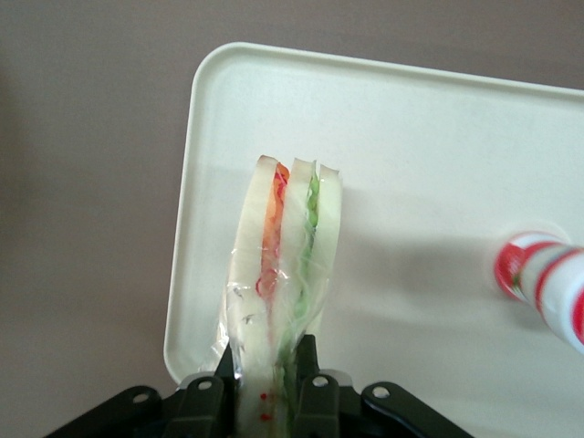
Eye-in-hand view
Question: Is the cup near (x=543, y=284) more distant from the camera than 20 inches? True or false?
Answer: False

Question: Find the real distance, not the image one, between the wrapped sandwich near (x=284, y=274) and the cup near (x=543, y=284). (in inches) No need to be exact. Just the number.
Answer: 6

Question: What's the depth of the tray near (x=411, y=138) in this frame in inches? No need to be exact. Just the number.
Answer: 10

